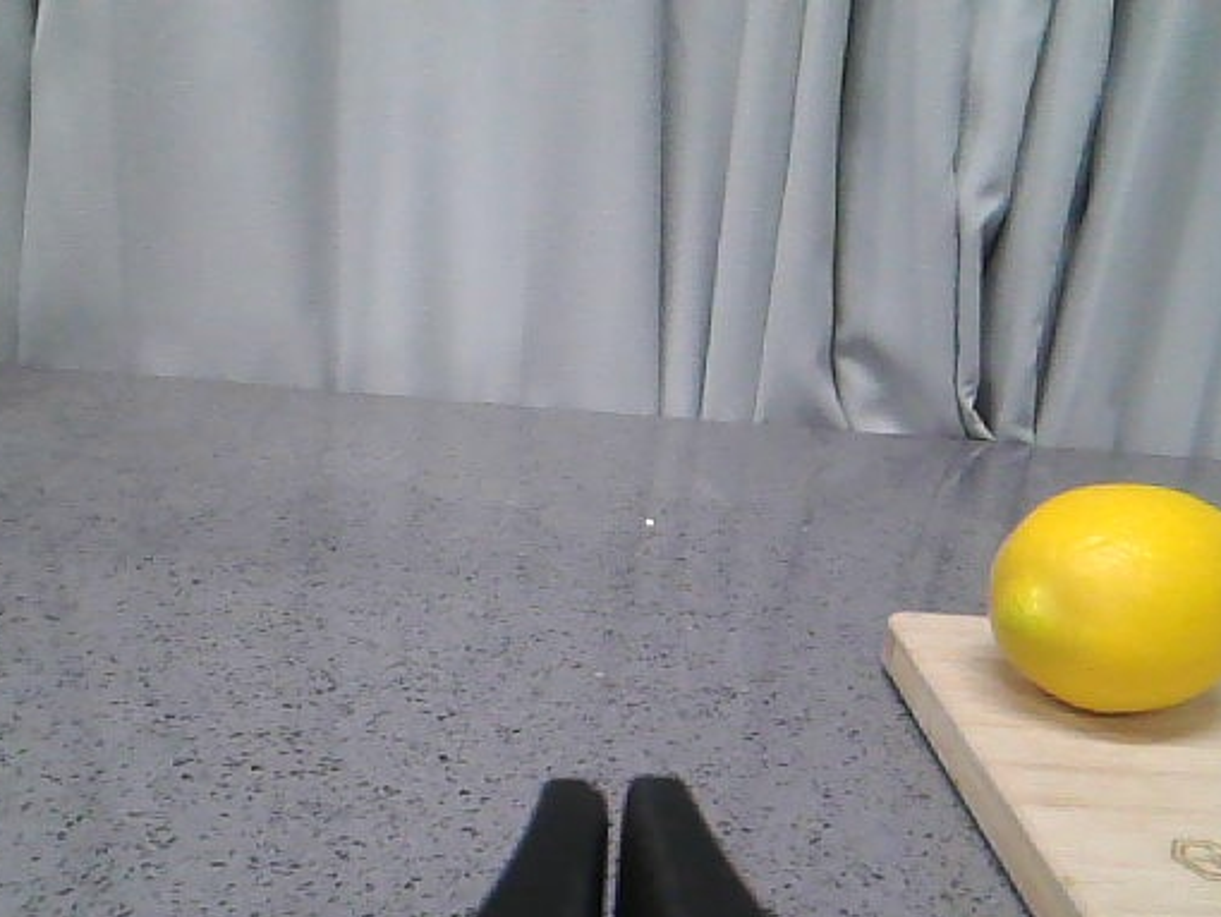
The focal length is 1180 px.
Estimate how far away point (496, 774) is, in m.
0.316
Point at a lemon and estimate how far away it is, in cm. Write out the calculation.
Location: (1128, 604)
Edge pixels: (1128, 484), (1128, 709)
Apparent size = 709 - 484 = 225 px
Physical size ~ 6.4 cm
Depth = focal length * physical size / apparent size = 1180 * 6.4 / 225 = 33.6 cm
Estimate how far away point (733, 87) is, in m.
0.659
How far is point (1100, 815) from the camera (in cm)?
28.9
